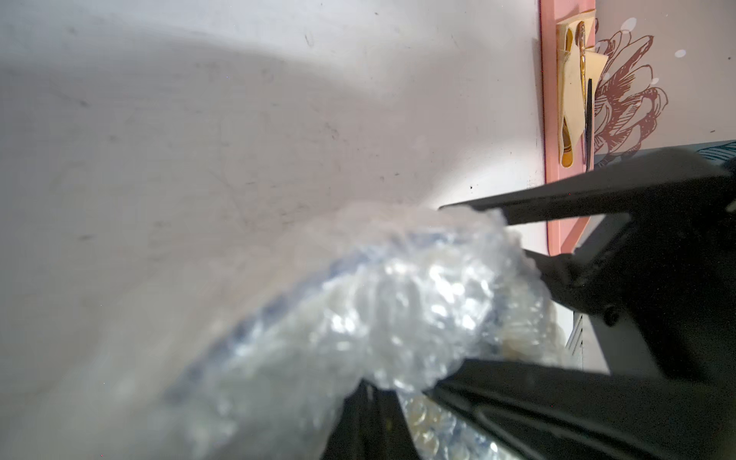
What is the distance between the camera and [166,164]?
7.1cm

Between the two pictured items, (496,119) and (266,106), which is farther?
(496,119)

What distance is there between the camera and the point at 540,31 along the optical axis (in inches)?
11.43

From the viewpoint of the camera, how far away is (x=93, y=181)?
0.062 m

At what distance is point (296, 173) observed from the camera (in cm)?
9.7

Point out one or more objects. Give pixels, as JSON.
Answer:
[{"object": "bubble wrap", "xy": [398, 311]}]

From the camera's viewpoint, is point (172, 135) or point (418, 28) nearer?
point (172, 135)

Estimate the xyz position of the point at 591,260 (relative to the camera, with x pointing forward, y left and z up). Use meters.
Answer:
(0.100, -0.087, -0.013)

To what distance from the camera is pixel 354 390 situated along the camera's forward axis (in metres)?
0.076

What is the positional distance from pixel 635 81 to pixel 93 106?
0.667 meters

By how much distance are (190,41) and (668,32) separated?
653 mm

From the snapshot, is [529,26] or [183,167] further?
[529,26]

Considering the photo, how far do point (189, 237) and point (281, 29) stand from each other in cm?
7.3

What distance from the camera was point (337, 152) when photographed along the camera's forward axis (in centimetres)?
10.9

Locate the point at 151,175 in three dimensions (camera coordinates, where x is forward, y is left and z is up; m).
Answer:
(0.069, 0.058, 0.012)

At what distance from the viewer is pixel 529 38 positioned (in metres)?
0.269

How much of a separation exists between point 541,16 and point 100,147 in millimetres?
396

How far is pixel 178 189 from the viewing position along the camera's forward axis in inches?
2.88
